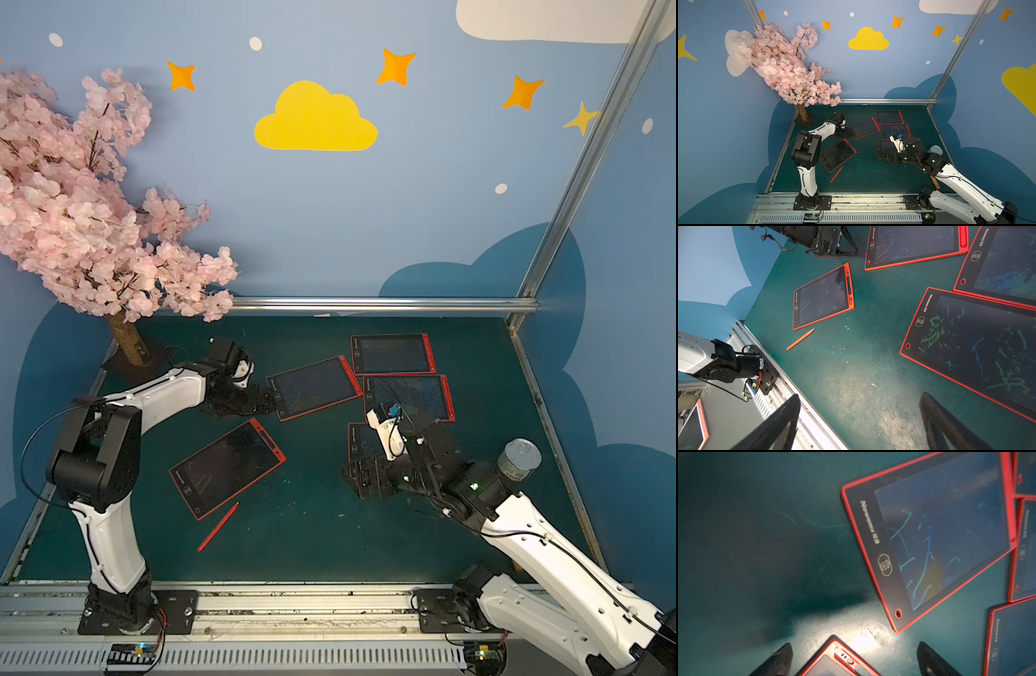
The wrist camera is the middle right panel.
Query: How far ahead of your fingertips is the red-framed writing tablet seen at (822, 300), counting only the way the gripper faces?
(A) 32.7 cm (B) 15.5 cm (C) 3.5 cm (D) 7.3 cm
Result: (A) 32.7 cm
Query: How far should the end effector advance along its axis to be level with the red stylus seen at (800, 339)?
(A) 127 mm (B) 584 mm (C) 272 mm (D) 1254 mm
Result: (C) 272 mm
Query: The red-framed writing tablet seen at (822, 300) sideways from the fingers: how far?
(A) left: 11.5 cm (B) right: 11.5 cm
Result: (A) left: 11.5 cm
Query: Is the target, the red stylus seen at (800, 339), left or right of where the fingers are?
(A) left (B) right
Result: (A) left
